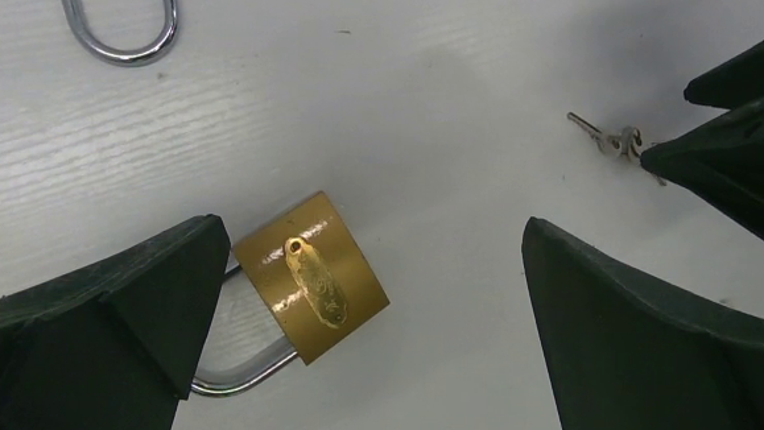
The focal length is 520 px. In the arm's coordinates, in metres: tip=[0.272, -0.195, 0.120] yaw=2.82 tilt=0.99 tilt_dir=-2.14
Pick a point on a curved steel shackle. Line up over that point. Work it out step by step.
Curved steel shackle: at (140, 57)
Where the gripper would land: (304, 213)
Gap right in the picture: about -0.073 m
Gap up in the picture: about 0.068 m
Picture right, in the arm's axes = (cos(yaw), sin(yaw)) = (cos(2.82), sin(2.82)) = (-0.949, 0.316)
Picture up, in the arm's axes = (-sin(yaw), cos(yaw)) = (-0.316, -0.949)
Move = gap right * picture right + gap up * picture up = -0.073 * (-0.949, 0.316) + 0.068 * (-0.316, -0.949) = (0.048, -0.088) m
New position = tip + move = (0.272, -0.195) + (0.048, -0.088) = (0.320, -0.283) m
Length of the move = sqrt(0.048^2 + (-0.088)^2) = 0.100 m
Lined up before the move (within 0.02 m)? 0.100 >= 0.02, so no
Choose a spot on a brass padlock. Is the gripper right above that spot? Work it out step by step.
Brass padlock: at (305, 263)
Where the gripper would land: (304, 213)
Gap right in the picture: about 0.000 m
Gap up in the picture: about -0.022 m
Picture right, in the arm's axes = (cos(yaw), sin(yaw)) = (cos(2.82), sin(2.82)) = (-0.949, 0.316)
Picture up, in the arm's axes = (-sin(yaw), cos(yaw)) = (-0.316, -0.949)
Move = gap right * picture right + gap up * picture up = 0.000 * (-0.949, 0.316) + (-0.022) * (-0.316, -0.949) = (0.007, 0.021) m
New position = tip + move = (0.272, -0.195) + (0.007, 0.021) = (0.279, -0.174) m
Length of the move = sqrt(0.007^2 + 0.021^2) = 0.022 m
Lined up (within 0.02 m)? 0.022 >= 0.02, so no
